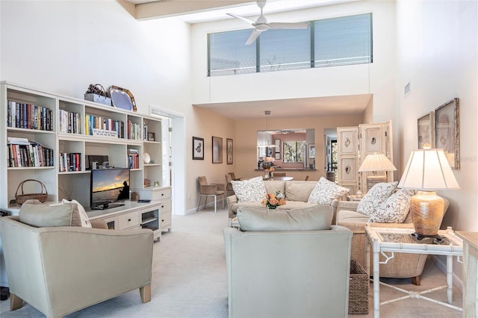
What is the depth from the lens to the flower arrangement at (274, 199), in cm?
405.5
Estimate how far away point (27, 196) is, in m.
3.160
